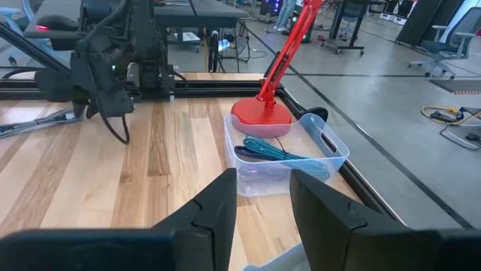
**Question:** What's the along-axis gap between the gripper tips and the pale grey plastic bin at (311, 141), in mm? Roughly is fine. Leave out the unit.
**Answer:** 366

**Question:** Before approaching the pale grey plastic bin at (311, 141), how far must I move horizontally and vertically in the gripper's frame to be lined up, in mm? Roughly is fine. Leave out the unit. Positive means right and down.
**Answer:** [132, 129]

